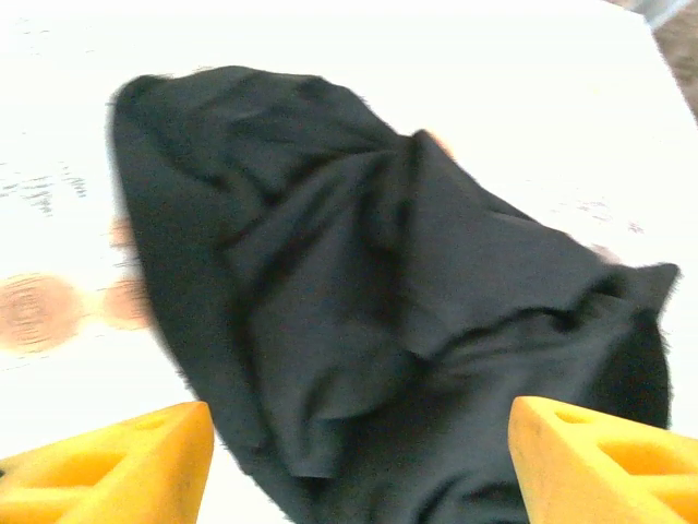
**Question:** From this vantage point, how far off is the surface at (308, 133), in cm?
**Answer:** 26.9 centimetres

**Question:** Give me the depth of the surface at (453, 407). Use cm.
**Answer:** 18.8 centimetres

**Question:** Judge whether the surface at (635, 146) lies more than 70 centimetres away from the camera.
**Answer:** no

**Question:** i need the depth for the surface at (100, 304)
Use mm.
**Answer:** 210 millimetres

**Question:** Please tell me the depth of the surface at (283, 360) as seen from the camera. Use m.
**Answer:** 0.204 metres

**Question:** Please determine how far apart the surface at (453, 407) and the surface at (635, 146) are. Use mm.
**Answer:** 467 millimetres

